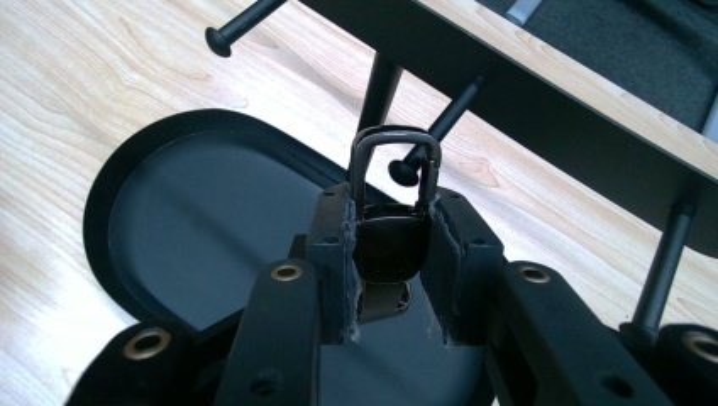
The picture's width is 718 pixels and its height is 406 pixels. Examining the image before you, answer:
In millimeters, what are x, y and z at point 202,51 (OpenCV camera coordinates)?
(-135, -131, 317)

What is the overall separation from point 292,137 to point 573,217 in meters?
0.245

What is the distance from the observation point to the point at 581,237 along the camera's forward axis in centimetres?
30.9

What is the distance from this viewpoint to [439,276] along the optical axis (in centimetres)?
8.7

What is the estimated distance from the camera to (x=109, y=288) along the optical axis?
0.229 metres

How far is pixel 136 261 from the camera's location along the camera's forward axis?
25.5 centimetres

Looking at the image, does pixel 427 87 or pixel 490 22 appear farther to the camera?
pixel 490 22

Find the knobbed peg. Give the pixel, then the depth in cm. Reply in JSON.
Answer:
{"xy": [441, 127], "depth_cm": 8.3}

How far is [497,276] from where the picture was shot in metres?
0.075

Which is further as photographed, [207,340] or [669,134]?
[669,134]

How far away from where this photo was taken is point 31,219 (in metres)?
0.256

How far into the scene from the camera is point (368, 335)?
10.17 inches

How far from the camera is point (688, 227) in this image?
9.7 cm

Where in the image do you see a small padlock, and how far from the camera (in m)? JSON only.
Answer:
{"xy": [390, 246], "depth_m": 0.096}

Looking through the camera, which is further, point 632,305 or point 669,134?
point 669,134

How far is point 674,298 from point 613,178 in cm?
28.5

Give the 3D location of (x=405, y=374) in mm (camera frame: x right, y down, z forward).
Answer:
(33, 119, 254)

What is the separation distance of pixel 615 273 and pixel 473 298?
29.8 cm

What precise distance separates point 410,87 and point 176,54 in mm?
205
